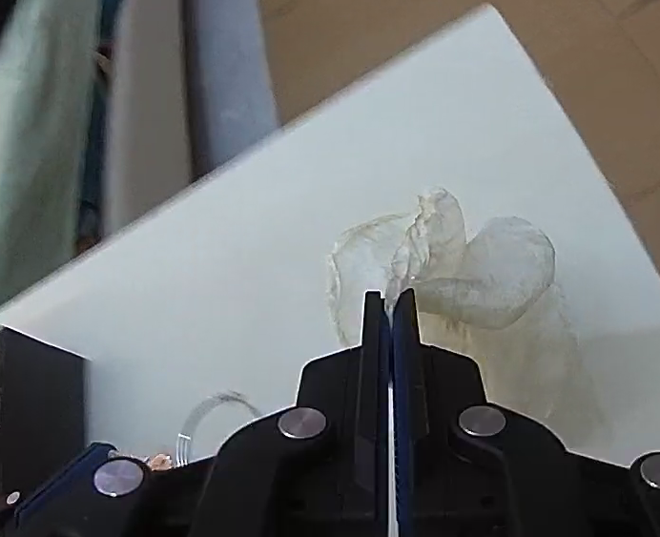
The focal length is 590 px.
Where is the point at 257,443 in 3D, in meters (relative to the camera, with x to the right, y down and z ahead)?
(-0.011, 0.025, 0.082)

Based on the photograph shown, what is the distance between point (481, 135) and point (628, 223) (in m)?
0.076

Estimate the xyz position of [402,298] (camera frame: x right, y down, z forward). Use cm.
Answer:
(1.5, 0.6, 12.5)

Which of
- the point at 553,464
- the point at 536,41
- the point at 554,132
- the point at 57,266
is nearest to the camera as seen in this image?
the point at 553,464

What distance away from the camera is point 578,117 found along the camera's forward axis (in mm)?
694

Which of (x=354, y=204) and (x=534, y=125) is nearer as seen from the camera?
(x=534, y=125)

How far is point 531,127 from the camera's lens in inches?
8.81

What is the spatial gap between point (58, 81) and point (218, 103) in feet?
1.512

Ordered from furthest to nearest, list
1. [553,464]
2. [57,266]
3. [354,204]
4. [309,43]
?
[309,43] → [57,266] → [354,204] → [553,464]

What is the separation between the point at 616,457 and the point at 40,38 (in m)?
0.779

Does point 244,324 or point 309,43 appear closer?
point 244,324

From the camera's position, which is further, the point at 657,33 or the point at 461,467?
the point at 657,33

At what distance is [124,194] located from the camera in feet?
2.334

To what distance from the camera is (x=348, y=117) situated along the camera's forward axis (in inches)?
11.10

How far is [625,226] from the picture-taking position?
18.9 centimetres

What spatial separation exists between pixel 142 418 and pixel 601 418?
21.8cm

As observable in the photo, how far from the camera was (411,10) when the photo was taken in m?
0.923

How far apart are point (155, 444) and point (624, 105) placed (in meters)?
0.668

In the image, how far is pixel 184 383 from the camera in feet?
0.921

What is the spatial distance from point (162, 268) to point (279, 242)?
3.19 inches

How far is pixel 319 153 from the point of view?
0.285 meters

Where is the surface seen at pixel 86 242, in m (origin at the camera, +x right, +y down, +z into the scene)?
(-0.278, -0.020, 0.630)

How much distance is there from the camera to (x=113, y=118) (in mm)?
770
